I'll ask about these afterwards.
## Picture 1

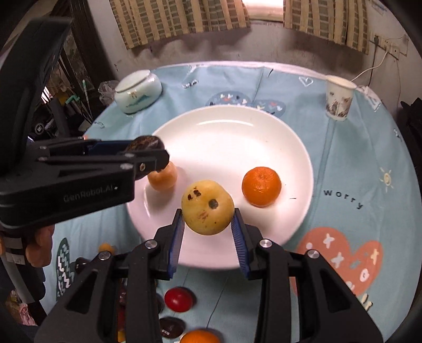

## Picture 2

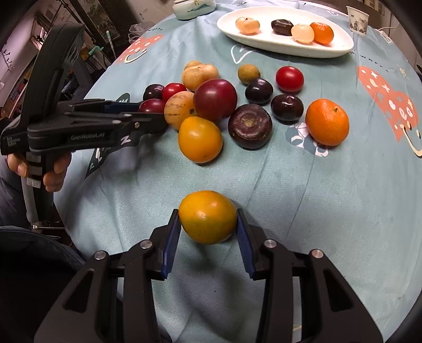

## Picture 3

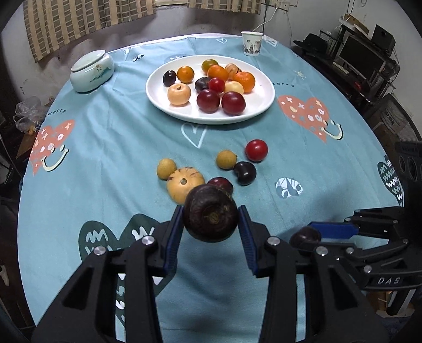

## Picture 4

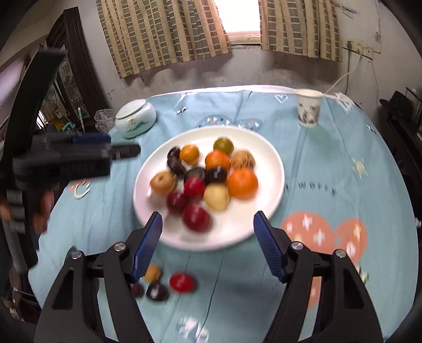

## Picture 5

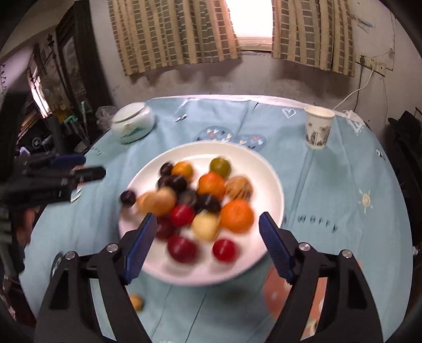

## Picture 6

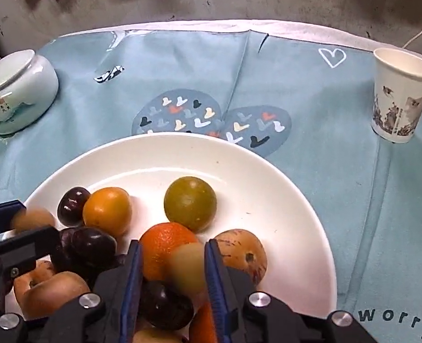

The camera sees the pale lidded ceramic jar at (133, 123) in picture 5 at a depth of 384 millimeters.
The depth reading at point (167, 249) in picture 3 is 75 millimeters.
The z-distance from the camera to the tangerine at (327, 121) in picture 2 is 101 millimeters.
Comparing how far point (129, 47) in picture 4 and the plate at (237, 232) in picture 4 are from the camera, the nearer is the plate at (237, 232) in picture 4.
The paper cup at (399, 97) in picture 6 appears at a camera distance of 208 millimeters.
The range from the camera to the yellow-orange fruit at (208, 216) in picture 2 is 95 millimeters.
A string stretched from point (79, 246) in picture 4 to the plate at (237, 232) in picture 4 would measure 314 millimeters.
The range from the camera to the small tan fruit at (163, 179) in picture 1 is 205 millimeters.
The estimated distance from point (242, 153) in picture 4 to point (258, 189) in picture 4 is 62 millimeters.
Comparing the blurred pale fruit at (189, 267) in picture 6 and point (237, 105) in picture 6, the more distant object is point (237, 105) in picture 6.
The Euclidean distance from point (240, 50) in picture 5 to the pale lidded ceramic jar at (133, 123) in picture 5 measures 759 millimeters.
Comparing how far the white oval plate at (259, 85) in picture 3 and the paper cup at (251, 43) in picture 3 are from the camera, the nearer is the white oval plate.
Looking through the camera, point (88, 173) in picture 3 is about 204 millimeters away.
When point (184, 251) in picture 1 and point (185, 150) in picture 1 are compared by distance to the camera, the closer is point (184, 251) in picture 1.
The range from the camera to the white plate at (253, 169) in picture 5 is 263 millimeters.
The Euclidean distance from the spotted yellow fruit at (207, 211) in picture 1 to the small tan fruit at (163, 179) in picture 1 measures 123 millimeters.
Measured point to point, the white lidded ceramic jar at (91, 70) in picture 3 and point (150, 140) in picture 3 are 283 millimeters apart.
